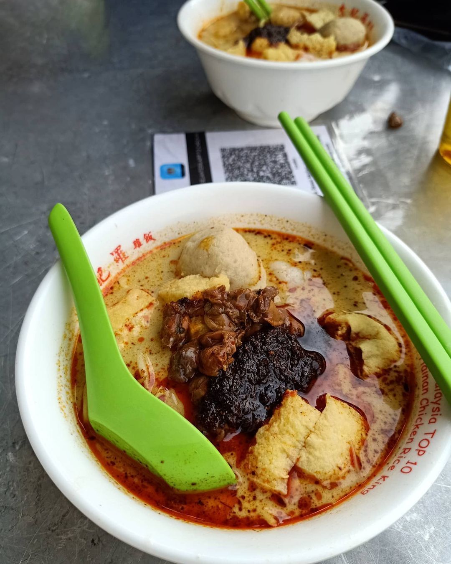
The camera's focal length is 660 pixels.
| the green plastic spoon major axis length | 5.1 inches |
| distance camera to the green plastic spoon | 11.0 inches |
